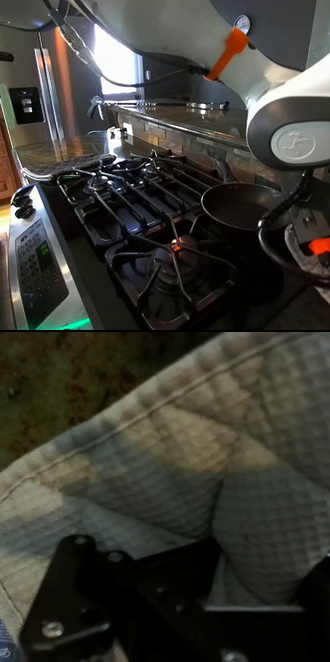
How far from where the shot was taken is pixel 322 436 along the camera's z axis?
8.9cm

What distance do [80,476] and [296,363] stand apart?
75 mm

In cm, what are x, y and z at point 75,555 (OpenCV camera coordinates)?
(-3.1, 2.0, 11.6)

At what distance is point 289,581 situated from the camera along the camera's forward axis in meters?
0.10

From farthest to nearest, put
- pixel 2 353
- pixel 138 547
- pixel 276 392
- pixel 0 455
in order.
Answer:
1. pixel 0 455
2. pixel 2 353
3. pixel 138 547
4. pixel 276 392

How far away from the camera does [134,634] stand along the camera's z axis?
10.2cm

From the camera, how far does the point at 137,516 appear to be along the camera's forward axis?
12.6 cm

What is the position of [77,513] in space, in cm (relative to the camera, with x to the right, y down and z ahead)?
(-3.3, 0.6, 12.7)

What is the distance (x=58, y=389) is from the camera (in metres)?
0.19

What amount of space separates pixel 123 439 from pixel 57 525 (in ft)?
0.15

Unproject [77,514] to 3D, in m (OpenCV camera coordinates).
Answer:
(-0.034, 0.007, 0.127)

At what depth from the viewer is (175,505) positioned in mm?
120

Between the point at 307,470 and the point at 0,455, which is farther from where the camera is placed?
the point at 0,455

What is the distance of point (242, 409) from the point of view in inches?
3.80

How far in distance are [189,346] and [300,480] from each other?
0.410 feet

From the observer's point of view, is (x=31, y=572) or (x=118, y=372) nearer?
(x=31, y=572)

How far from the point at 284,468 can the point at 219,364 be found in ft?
0.11

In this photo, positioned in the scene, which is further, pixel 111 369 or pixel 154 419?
pixel 111 369

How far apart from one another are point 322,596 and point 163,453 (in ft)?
0.20

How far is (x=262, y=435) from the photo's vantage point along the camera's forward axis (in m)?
0.10

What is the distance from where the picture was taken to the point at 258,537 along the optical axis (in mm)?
110

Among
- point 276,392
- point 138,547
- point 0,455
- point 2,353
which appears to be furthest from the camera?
point 0,455

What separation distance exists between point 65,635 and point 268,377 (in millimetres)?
84
